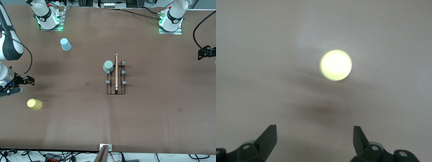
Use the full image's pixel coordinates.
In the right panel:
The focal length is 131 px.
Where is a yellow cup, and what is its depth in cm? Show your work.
Position in the image: (335, 65)
Edge pixels: (319, 65), (352, 65)
Apparent size = 352 − 319 = 33 px
Real size ≈ 5.9 cm
Depth = focal length × real size ÷ apparent size = 131 × 5.9 ÷ 33 = 23.4 cm
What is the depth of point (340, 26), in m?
0.306
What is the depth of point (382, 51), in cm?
31.1
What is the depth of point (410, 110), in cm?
32.6
